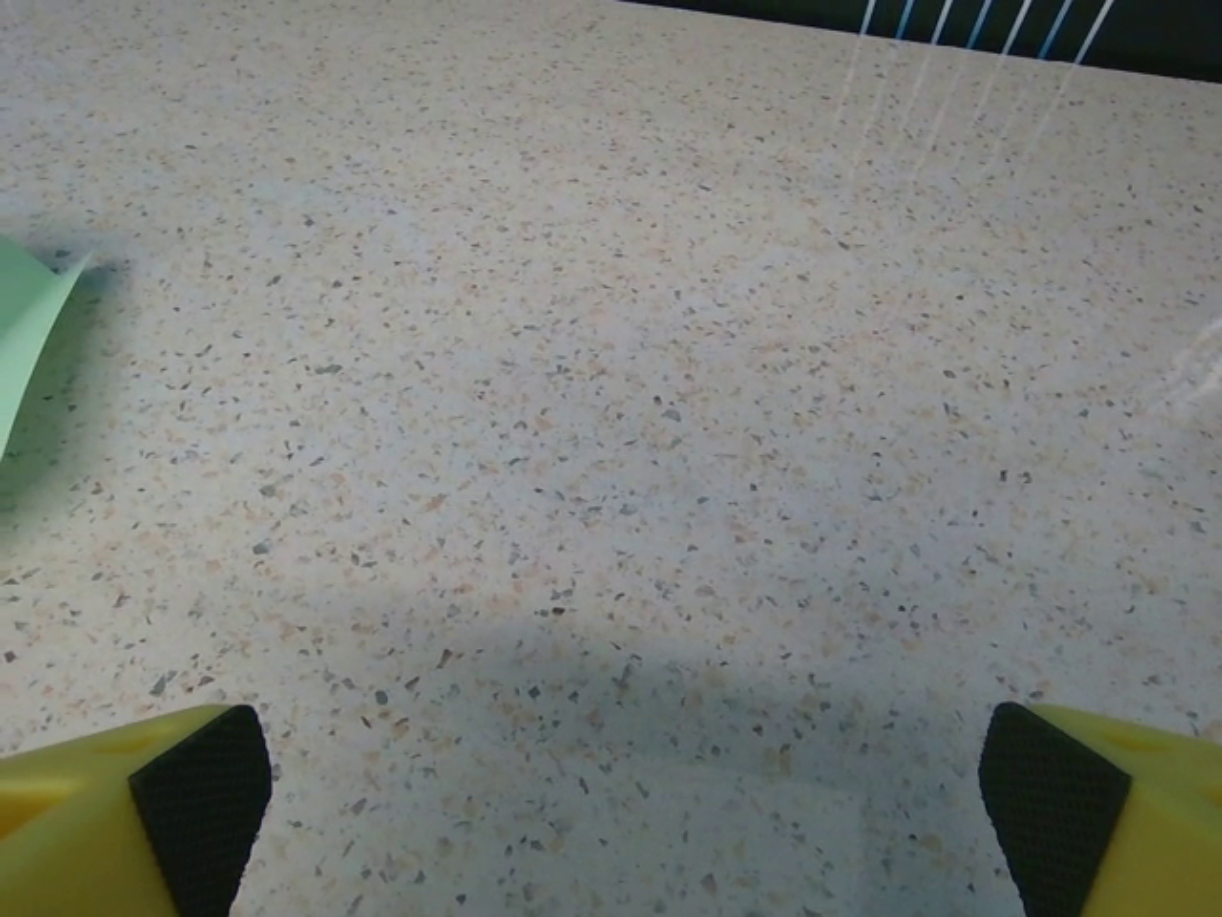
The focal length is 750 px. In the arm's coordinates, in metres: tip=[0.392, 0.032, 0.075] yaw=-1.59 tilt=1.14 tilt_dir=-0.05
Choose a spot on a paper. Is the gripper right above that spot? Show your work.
Paper: pixel (35, 291)
Where the gripper would land: (600, 859)
Offset right in the image ~ -0.175 m
Offset up in the image ~ 0.152 m
Image right, in the arm's axes = (cos(yaw), sin(yaw)) = (cos(-1.59), sin(-1.59)) = (-0.019, -1.000)
Image up, in the arm's axes = (-sin(yaw), cos(yaw)) = (1.000, -0.019)
Move = offset right * image right + offset up * image up = -0.175 * (-0.019, -1.000) + 0.152 * (1.000, -0.019) = (0.155, 0.172) m
Target = tip + move = (0.392, 0.032) + (0.155, 0.172) = (0.547, 0.204) m
Length of the move = sqrt(0.155**2 + 0.172**2) = 0.232 m
Lined up (within 0.02 m)? 0.232 >= 0.02, so no
